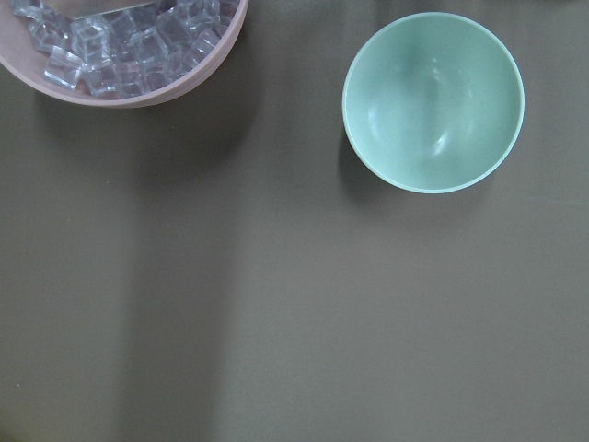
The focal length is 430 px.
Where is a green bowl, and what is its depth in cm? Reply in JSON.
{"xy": [433, 105], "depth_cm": 37.0}
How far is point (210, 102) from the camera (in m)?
0.379
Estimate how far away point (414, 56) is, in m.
0.358
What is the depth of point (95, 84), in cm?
32.6
